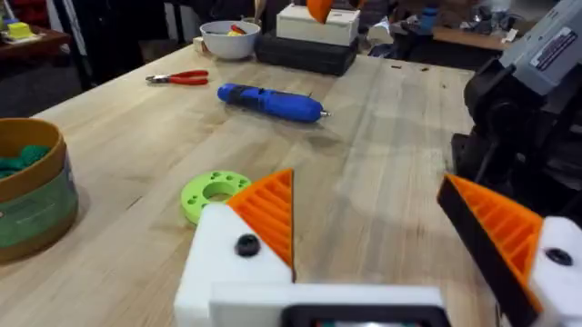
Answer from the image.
Along whichever side is longest, how long is the blue screwdriver at (294,107)?
A: 10.8 cm B: 21.5 cm
B: 21.5 cm
Tell me the width of the blue screwdriver at (294,107) in the real world.
A: 2.6 cm B: 4.0 cm C: 1.7 cm D: 1.1 cm
B: 4.0 cm
Where along the depth axis is the blue screwdriver at (294,107), counting from the camera?
A: 121.5 cm B: 56.8 cm
B: 56.8 cm
Of the white bowl at (229,46) and the green disc at (215,185), which lies nearer to the camera?
A: the white bowl B: the green disc
B: the green disc
